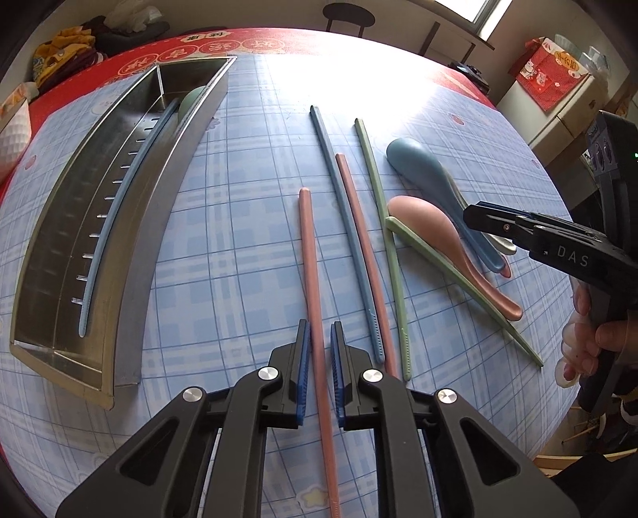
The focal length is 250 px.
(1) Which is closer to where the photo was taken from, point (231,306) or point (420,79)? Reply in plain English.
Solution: Of point (231,306) and point (420,79), the shallower in depth is point (231,306).
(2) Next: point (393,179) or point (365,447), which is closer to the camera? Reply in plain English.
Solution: Of point (365,447) and point (393,179), the one nearer the lens is point (365,447).
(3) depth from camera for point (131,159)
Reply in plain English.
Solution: Seen from the camera, point (131,159) lies at a depth of 14.5cm.
